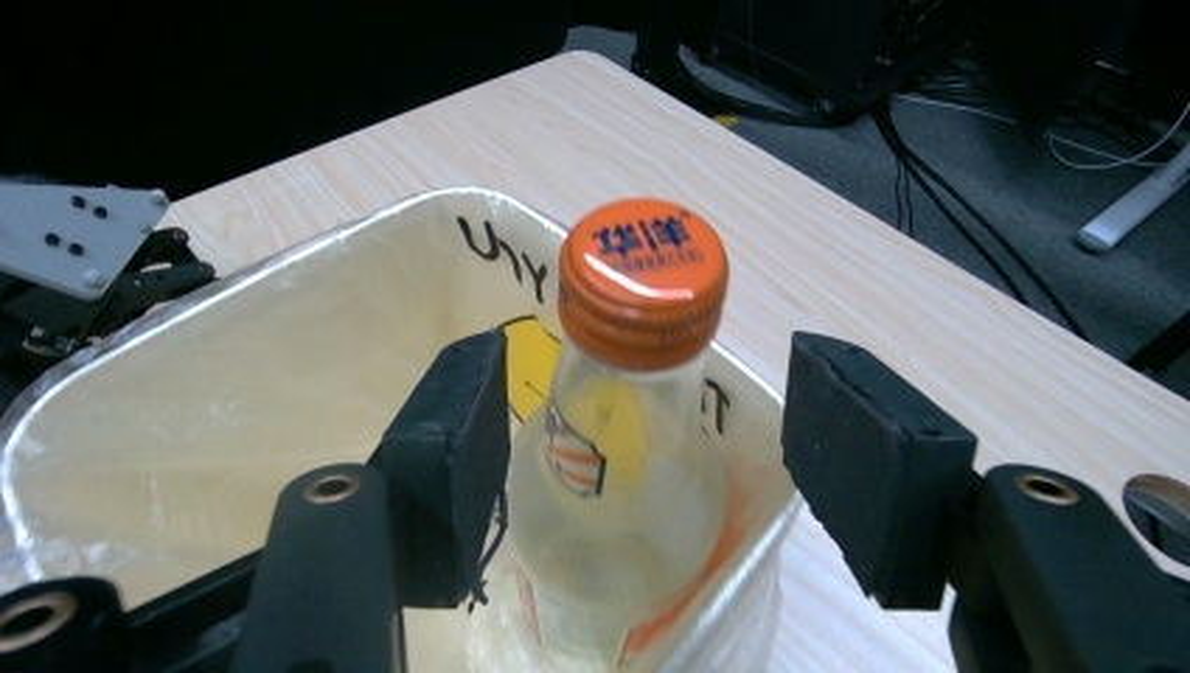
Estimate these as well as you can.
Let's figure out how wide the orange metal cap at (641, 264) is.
1.0 in.
